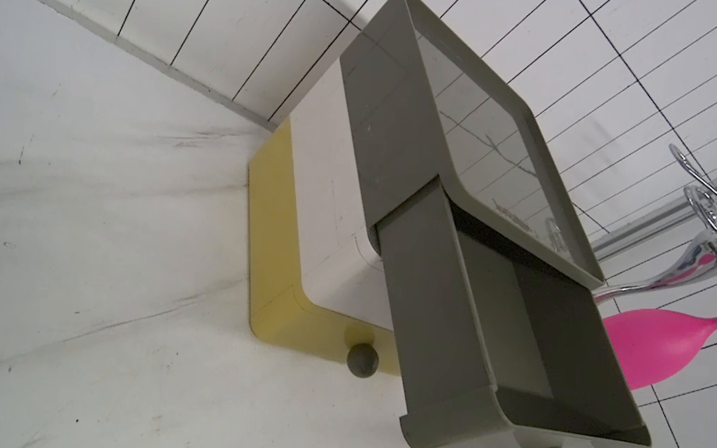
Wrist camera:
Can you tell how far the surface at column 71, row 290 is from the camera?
Maybe 289 mm.
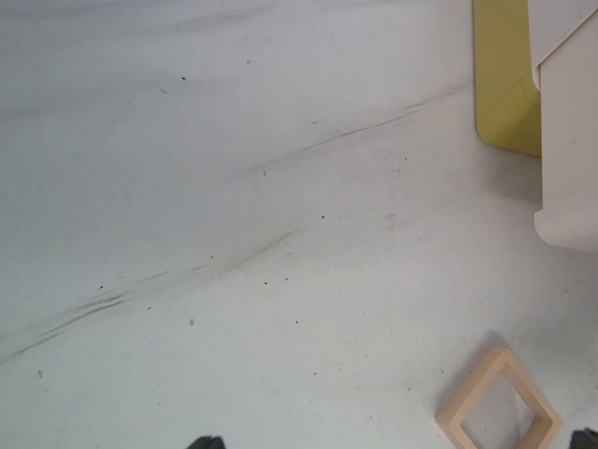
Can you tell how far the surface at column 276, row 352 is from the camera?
Maybe 242 mm.
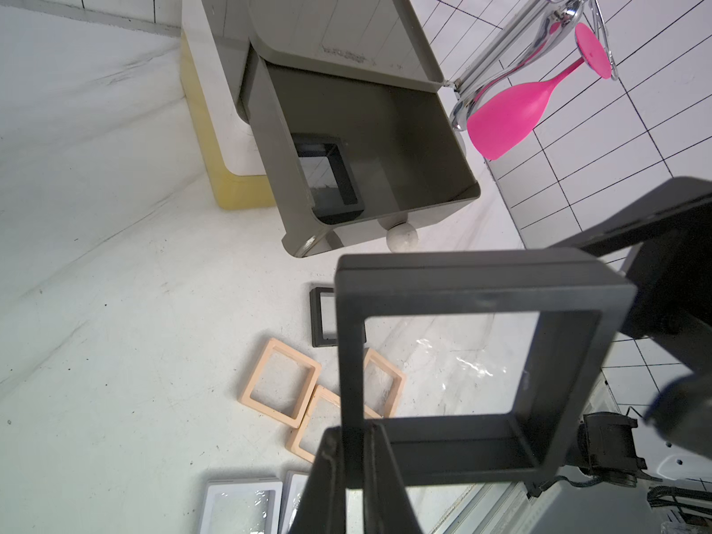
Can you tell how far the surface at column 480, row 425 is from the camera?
Maybe 113 mm.
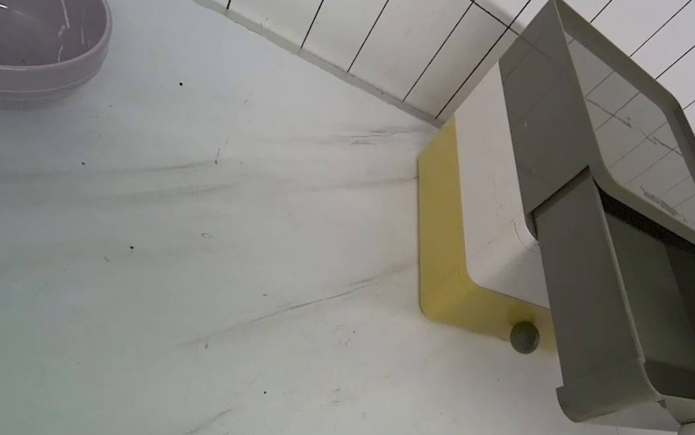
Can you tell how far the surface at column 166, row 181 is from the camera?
Maybe 361 mm.
